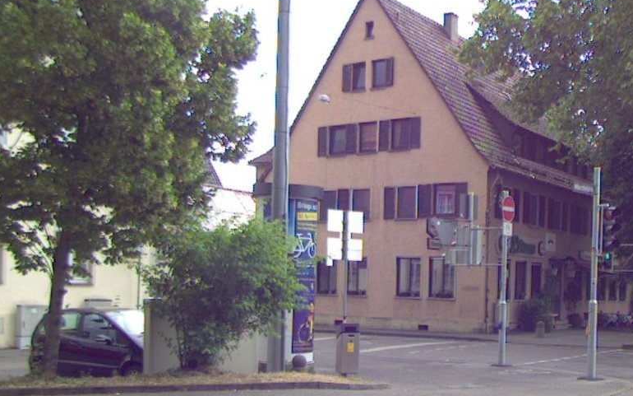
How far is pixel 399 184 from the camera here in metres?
34.8

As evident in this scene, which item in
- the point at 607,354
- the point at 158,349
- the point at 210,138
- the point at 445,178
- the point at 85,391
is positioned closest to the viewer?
the point at 85,391

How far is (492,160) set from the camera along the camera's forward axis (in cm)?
3174

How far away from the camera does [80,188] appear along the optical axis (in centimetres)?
1230

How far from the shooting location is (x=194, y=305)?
12224 millimetres

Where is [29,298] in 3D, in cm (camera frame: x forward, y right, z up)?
(2368, -807, -278)

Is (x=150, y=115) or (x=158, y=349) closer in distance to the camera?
(x=150, y=115)

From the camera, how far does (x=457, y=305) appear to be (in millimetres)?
32280

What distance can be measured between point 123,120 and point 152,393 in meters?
3.23

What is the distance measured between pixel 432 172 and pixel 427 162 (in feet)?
1.66

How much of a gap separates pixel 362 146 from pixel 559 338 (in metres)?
12.9

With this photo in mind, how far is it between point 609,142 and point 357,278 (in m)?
13.7

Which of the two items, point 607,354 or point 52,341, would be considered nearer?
point 52,341

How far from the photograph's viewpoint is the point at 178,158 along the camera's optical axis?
11.4 m

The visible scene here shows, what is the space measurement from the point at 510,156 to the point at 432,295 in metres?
6.64

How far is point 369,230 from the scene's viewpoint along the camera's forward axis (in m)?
35.4

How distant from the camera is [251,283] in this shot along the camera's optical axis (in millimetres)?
12574

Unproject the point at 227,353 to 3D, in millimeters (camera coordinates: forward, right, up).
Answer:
(14195, -1555, -2618)

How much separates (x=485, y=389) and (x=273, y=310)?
173 inches

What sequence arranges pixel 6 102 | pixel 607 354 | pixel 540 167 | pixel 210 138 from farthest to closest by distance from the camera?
pixel 540 167, pixel 607 354, pixel 210 138, pixel 6 102

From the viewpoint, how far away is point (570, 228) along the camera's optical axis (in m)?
39.2

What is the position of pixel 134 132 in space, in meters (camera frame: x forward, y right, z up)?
(10.19, -2.16, 0.73)

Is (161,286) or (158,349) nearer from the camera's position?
(161,286)
